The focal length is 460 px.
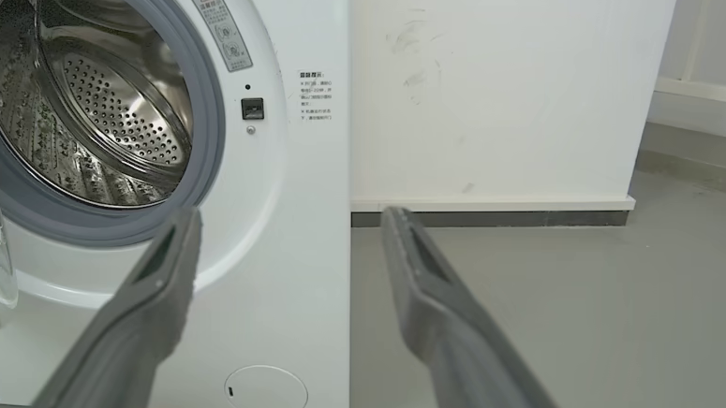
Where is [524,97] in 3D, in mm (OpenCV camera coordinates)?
(337, -229, 1058)

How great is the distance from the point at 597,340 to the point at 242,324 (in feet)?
2.099

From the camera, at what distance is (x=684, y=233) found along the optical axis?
118.8 cm

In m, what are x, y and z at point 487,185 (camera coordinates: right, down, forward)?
(0.283, -0.044, 1.153)

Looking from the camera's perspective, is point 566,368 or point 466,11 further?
point 466,11

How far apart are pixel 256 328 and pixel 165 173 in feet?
1.399

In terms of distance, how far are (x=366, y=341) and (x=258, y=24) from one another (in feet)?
1.990

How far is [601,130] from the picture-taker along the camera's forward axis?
43.40 inches

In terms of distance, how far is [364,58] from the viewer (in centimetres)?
98.5

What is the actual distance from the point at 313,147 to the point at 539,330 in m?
0.631

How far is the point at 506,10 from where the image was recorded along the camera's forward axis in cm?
97.1

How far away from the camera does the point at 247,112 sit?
1.498ft

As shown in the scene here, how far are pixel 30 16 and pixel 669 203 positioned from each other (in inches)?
59.47

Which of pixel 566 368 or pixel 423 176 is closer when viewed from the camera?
pixel 566 368

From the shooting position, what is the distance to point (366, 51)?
3.215 ft

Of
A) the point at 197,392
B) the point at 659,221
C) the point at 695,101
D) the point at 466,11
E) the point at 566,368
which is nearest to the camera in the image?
the point at 197,392

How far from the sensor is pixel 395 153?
110.3 centimetres

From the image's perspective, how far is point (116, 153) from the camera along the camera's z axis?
0.829 metres

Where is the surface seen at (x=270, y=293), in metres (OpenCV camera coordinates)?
(-0.111, 0.106, 0.541)

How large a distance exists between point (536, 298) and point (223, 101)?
75.9cm

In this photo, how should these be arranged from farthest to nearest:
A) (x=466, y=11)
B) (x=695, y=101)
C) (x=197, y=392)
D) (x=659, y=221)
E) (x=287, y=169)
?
(x=695, y=101), (x=659, y=221), (x=466, y=11), (x=197, y=392), (x=287, y=169)

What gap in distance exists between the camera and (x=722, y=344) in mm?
874

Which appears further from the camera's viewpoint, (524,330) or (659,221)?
(659,221)
